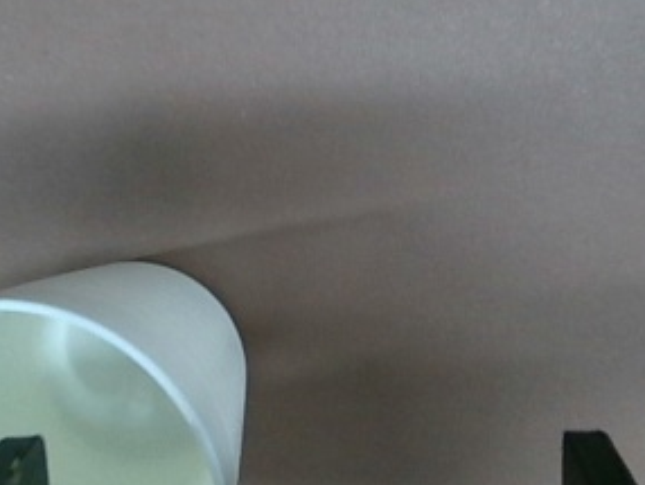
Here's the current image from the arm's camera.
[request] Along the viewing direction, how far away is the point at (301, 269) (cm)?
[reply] 22.7 cm
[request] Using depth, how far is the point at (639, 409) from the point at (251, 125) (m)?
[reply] 0.123 m
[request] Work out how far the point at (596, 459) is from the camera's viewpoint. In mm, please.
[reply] 138 mm
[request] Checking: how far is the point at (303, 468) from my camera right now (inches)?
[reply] 9.3 in
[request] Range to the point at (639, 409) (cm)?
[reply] 22.7 cm
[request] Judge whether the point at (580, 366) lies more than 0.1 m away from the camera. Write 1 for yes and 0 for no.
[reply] 1
